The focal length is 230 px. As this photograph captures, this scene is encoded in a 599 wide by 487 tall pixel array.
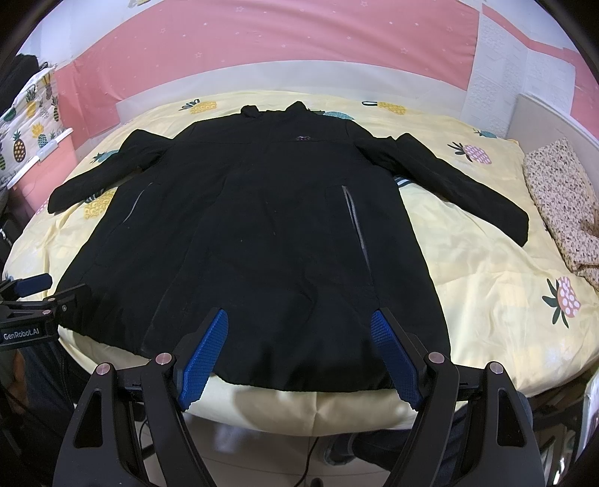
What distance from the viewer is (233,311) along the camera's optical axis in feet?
0.66

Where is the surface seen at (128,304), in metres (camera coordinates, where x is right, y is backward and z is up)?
(-0.185, -0.198, -0.058)

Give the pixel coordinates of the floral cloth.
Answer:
[562,209]

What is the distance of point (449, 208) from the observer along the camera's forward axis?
1.109ft

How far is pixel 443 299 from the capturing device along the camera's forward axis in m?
0.22

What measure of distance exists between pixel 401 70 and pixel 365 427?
103.6 cm

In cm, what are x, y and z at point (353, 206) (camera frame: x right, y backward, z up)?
(7.5, -30.1, 6.1)

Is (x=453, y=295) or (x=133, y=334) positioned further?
(x=453, y=295)

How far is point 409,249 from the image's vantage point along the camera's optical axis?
0.817 ft

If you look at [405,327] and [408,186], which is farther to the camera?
[408,186]

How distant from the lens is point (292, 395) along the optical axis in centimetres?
17.3

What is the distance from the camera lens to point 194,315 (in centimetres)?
19.3

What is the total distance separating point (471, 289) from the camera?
0.23m

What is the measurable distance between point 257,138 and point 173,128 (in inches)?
16.65

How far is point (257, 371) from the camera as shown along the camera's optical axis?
169 millimetres

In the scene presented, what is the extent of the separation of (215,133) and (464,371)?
60.1 centimetres

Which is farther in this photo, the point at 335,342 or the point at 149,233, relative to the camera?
the point at 149,233

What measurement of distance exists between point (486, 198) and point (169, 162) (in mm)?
681
